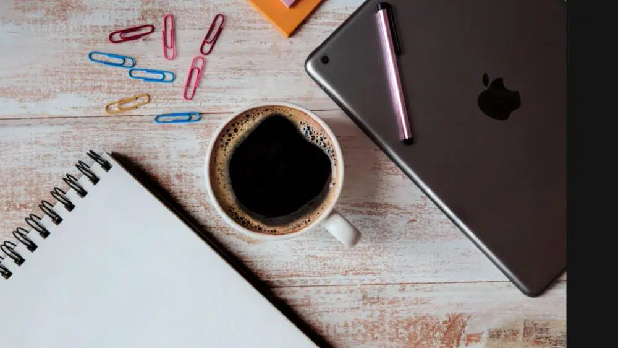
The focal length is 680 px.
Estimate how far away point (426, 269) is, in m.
0.442
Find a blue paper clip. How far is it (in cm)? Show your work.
Location: (178, 117)
Opposite edges: (154, 119), (201, 116)
Size in the image = sqrt((201 - 154)^2 + (119 - 116)^2) = 47 px
Real size: about 3.0 cm
Depth = focal length * real size / size in the image = 680 * 3.0 / 47 = 43.4 cm
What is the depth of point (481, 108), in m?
0.422
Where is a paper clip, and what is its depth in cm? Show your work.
Location: (153, 72)
Opposite edges: (128, 73), (175, 77)
Size in the image = sqrt((175 - 128)^2 + (77 - 73)^2) = 47 px
Real size: about 3.1 cm
Depth = focal length * real size / size in the image = 680 * 3.1 / 47 = 44.9 cm
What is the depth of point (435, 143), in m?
0.421
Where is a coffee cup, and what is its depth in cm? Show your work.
Location: (277, 174)
Opposite edges: (221, 126), (357, 242)
Size in the image = sqrt((357 - 221)^2 + (242 - 126)^2) = 179 px
Real size: about 10.9 cm
Depth = focal length * real size / size in the image = 680 * 10.9 / 179 = 41.4 cm
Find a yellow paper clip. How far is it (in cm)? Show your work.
Location: (126, 101)
Opposite edges: (105, 111), (149, 97)
Size in the image = sqrt((149 - 105)^2 + (111 - 97)^2) = 46 px
Real size: about 3.0 cm
Depth = focal length * real size / size in the image = 680 * 3.0 / 46 = 44.3 cm
